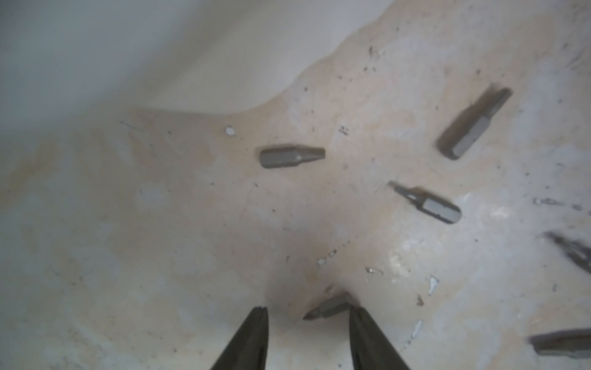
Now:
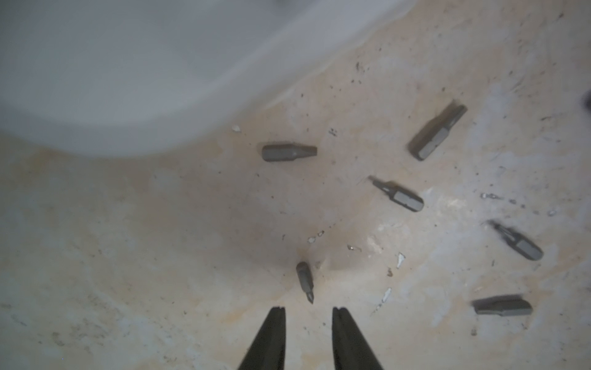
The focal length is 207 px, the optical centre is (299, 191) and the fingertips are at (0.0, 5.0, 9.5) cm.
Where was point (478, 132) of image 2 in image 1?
[525, 121]
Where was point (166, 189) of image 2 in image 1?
[153, 205]
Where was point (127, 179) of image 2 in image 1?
[111, 195]
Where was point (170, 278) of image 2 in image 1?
[157, 309]
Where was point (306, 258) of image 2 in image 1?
[316, 284]
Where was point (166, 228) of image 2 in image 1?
[153, 250]
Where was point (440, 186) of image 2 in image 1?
[480, 191]
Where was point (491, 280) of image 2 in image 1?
[554, 310]
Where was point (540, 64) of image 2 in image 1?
out of view
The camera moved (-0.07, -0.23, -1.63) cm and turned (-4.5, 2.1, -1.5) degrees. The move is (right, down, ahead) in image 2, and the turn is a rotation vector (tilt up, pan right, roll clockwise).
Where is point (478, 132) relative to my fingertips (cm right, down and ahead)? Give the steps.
In image 1: (525, 121)
Lens distortion: small
Corrected for the turn = (525, 121) rotated by (4.5, -2.1, 1.5) degrees = (517, 111)
Parallax in x = 517 - 478 = 39 px
Pixels from centre = 517 - 299 = 218 px
Depth = (focal length × move right - pixels from centre × move ahead) / parallax = (207 × (-0.07) - 218 × (-1.63)) / 39 = (-14.49 - (-355.34)) / 39 = 340.85 / 39 = 8.7 cm
Right of the camera = (x - centre x) × depth / focal length = (478 - 299) × 8.7 / 207 = 7.5 cm
Down from the camera = (y - centre y) × depth / focal length = (132 - 191) × 8.7 / 207 = -2.5 cm
Offset = (right, down, depth) - fingertips = (7.5, -2.5, 8.7) - (0.0, 5.0, 9.5) = (7.5, -7.5, -0.8) cm
Would the fingertips close on that exact spot? no
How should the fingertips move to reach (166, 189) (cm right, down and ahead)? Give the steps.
In image 1: (153, 205)
Lens distortion: small
Corrected for the turn = (153, 205) rotated by (4.5, -2.1, 1.5) degrees = (141, 185)
Parallax in x = 141 - 166 = -25 px
Pixels from centre = 141 - 299 = -158 px
Depth = (focal length × move right - pixels from centre × move ahead) / parallax = (207 × (-0.07) - (-158) × (-1.63)) / (-25) = (-14.49 - 257.54) / (-25) = -272.03 / (-25) = 10.9 cm
Right of the camera = (x - centre x) × depth / focal length = (166 - 299) × 10.9 / 207 = -7.0 cm
Down from the camera = (y - centre y) × depth / focal length = (189 - 191) × 10.9 / 207 = -0.1 cm
Offset = (right, down, depth) - fingertips = (-7.0, -0.1, 10.9) - (0.0, 5.0, 9.5) = (-7.0, -5.1, 1.4) cm
Would the fingertips close on that exact spot? no
